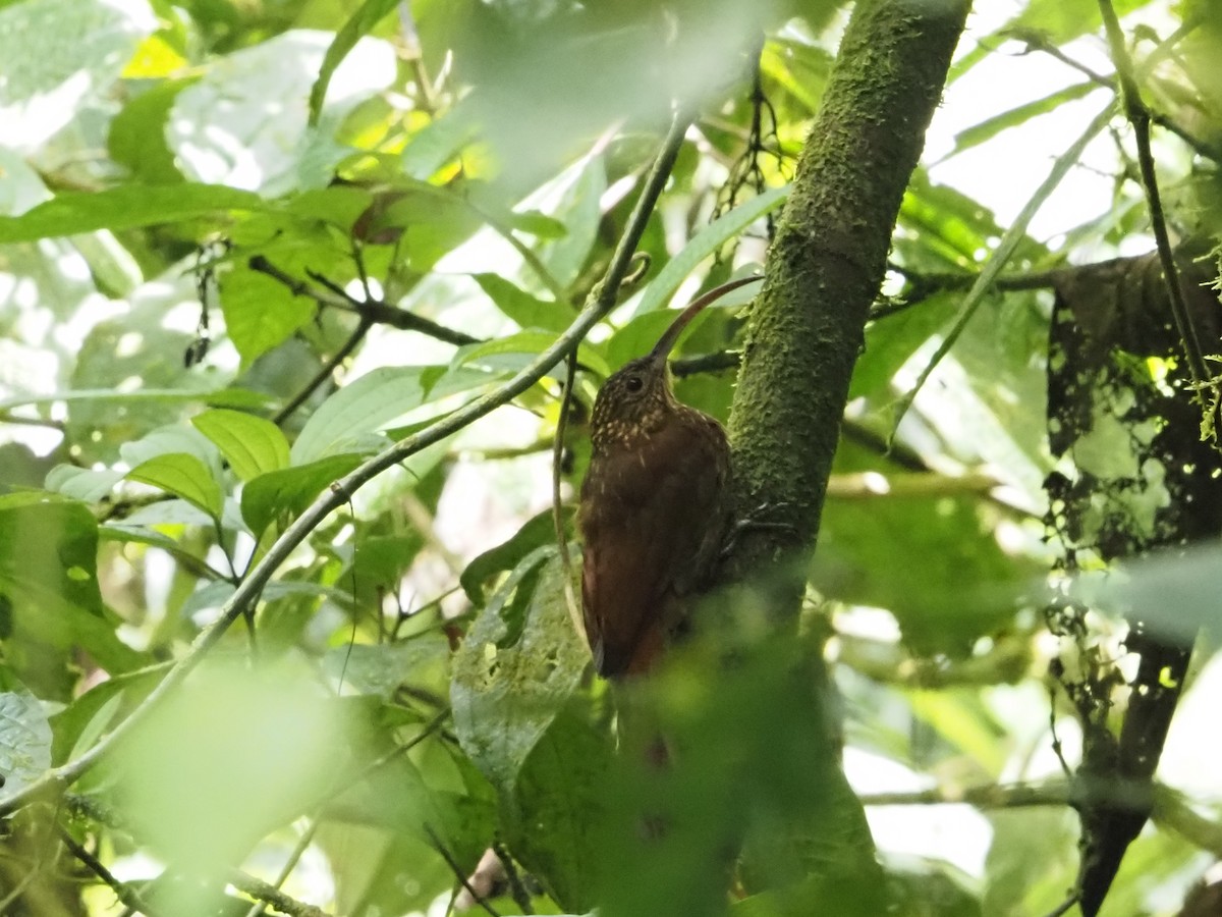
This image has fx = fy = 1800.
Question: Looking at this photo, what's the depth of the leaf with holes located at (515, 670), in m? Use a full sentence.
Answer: From the lens, the leaf with holes located at (515, 670) is about 0.592 m away.

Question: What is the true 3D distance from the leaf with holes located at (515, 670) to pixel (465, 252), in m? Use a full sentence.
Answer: The direct distance between the leaf with holes located at (515, 670) and pixel (465, 252) works out to 0.271 m.

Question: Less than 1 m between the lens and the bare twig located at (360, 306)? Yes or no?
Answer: yes

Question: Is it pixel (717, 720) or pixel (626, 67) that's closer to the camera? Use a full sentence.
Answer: Of pixel (717, 720) and pixel (626, 67), nearest the camera position is pixel (717, 720).

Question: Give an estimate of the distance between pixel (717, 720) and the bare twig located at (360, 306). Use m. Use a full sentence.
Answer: The vector from pixel (717, 720) to the bare twig located at (360, 306) has a length of 0.516 m.

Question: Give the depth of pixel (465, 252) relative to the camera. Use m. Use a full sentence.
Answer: Along the camera's viewing axis, pixel (465, 252) is 0.806 m out.

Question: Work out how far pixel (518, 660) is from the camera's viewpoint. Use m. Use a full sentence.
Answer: The camera depth at pixel (518, 660) is 0.597 m.

